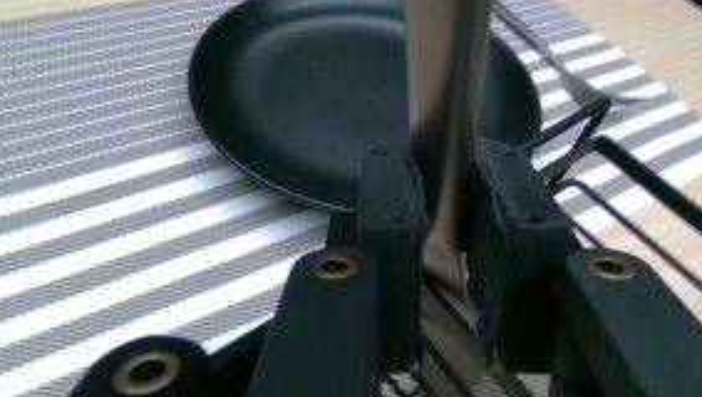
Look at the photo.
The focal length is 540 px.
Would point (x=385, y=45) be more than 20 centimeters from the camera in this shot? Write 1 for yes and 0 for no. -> 1
